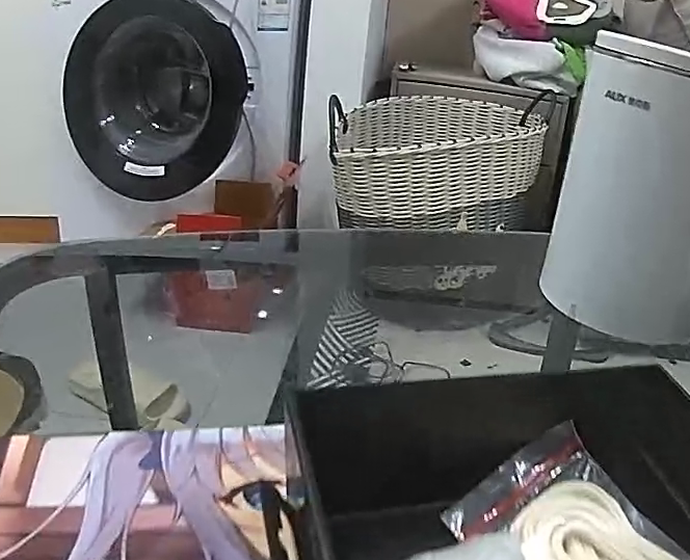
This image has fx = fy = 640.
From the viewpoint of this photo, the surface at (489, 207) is 49.0 in away.
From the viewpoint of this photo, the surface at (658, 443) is 10.5 in away.
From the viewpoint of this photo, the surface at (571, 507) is 10.0 in away.
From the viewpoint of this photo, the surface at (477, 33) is 61.5 in away.
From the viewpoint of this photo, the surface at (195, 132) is 52.8 in away.
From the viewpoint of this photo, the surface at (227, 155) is 52.1 in away.
